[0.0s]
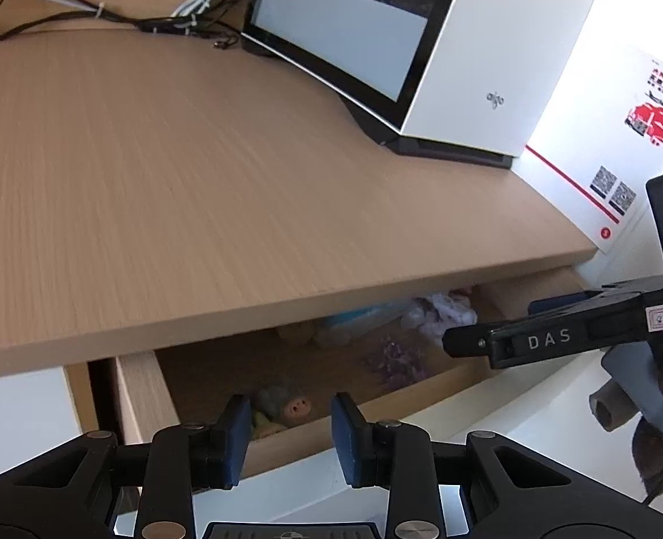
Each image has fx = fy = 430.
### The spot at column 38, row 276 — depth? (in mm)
134 mm.

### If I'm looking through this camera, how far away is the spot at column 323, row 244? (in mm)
211 mm.

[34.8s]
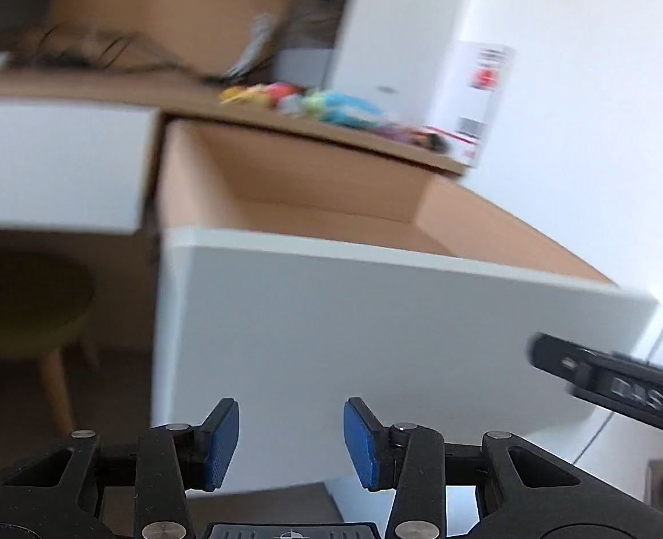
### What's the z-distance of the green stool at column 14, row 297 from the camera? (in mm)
718 mm.

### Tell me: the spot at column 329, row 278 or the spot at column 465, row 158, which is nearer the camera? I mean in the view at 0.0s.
The spot at column 329, row 278.

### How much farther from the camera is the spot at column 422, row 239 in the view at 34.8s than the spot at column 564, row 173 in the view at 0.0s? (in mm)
216 mm.

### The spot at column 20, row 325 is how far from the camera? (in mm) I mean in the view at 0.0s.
116 mm.

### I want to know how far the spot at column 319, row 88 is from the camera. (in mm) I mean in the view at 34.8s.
670 mm.

